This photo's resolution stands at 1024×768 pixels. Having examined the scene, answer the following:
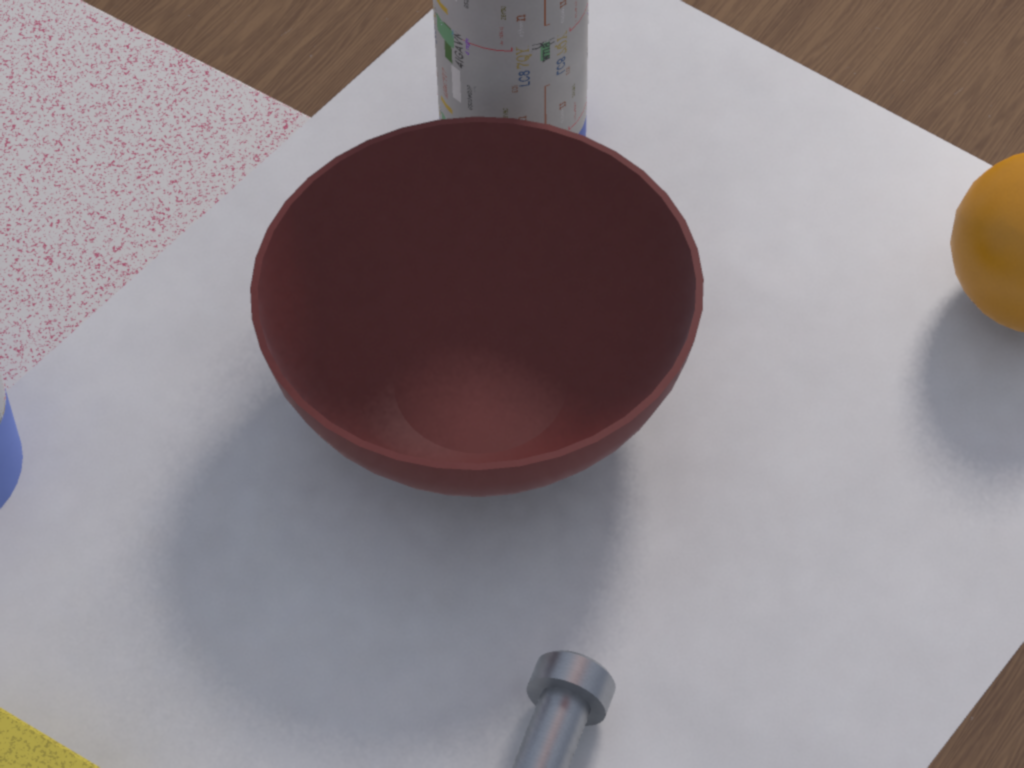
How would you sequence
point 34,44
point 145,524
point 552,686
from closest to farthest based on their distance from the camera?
point 552,686 → point 145,524 → point 34,44

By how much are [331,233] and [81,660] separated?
0.20m

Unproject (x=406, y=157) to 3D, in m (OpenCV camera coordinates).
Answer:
(-0.043, -0.093, 1.041)

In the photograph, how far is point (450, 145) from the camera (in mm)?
1043

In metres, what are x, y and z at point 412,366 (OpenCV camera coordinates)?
(-0.041, -0.007, 1.042)

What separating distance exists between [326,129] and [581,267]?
15.0 centimetres

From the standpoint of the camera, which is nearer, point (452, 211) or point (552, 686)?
point (552, 686)

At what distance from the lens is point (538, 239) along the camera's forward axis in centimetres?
105.7

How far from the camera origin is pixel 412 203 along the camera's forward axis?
105.2 cm

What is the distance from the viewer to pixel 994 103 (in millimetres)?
2107

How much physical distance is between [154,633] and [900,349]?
12.88 inches

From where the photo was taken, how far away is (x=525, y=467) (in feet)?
3.07

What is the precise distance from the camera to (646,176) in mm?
1017

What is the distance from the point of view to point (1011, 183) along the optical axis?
101.4 centimetres

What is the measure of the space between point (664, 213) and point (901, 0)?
48.42 inches

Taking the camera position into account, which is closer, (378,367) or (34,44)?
(378,367)

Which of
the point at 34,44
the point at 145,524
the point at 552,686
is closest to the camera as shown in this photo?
the point at 552,686

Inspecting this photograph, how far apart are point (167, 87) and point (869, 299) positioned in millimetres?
331

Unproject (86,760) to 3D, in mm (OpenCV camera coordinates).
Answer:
(-151, 134, 901)

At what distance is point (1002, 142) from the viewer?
2.08 metres

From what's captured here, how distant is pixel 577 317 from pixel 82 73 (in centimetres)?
26.9

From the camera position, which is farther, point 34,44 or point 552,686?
point 34,44

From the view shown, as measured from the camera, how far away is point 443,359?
3.424ft
